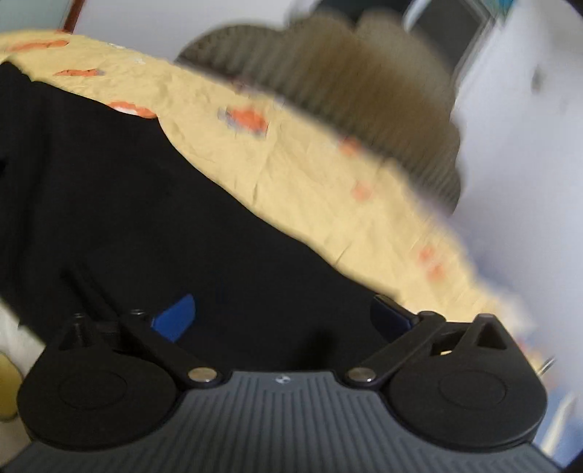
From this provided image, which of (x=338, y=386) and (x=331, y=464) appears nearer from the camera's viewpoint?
(x=331, y=464)

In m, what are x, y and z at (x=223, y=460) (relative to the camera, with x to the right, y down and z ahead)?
(-0.012, 0.037, 0.034)

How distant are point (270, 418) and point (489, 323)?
8.6 centimetres

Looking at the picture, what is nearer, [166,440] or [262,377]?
[166,440]

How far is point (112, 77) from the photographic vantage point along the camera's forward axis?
0.305 m

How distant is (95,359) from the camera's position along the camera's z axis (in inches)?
2.12

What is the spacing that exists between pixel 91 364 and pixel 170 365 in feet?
0.076

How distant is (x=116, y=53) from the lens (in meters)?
0.373

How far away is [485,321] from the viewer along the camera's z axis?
81mm

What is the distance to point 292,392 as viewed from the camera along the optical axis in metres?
0.053

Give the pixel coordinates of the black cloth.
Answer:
(145, 204)

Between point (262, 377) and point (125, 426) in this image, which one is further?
point (262, 377)

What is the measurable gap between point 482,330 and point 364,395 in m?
0.059

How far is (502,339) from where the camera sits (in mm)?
70

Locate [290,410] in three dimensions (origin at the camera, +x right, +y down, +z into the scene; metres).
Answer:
(-0.001, 0.034, 0.048)

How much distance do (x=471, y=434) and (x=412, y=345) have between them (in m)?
0.038

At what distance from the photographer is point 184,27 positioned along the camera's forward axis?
2.882ft

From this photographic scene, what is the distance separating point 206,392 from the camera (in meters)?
0.051
